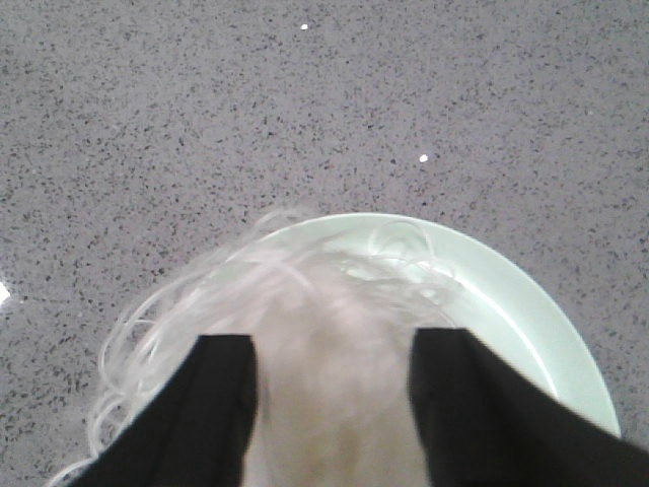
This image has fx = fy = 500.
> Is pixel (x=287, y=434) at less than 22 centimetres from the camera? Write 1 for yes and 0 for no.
1
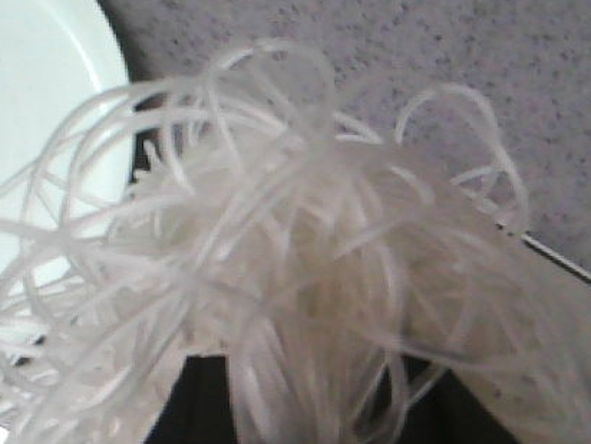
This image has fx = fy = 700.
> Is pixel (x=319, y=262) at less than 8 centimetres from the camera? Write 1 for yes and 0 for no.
0
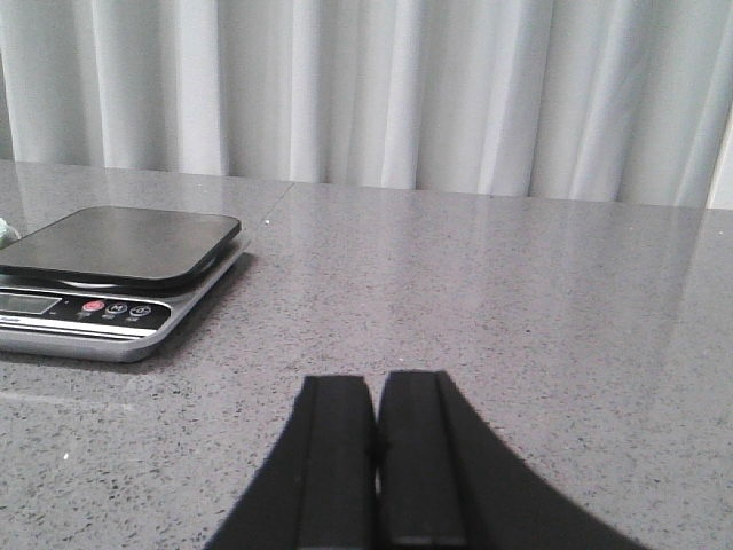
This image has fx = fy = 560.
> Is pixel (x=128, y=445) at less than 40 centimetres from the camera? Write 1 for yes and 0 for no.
1
